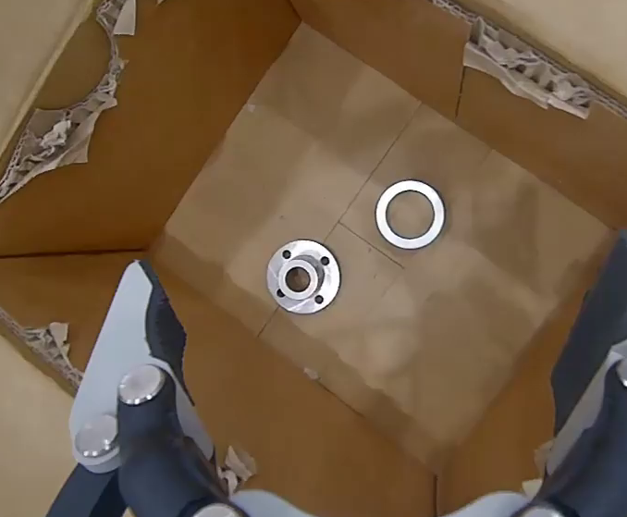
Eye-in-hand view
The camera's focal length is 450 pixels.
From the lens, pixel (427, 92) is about twenty-nine centimetres away.
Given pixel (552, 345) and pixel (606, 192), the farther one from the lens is pixel (552, 345).
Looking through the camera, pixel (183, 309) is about thirty-four centimetres away.
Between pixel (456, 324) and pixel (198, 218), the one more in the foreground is pixel (456, 324).
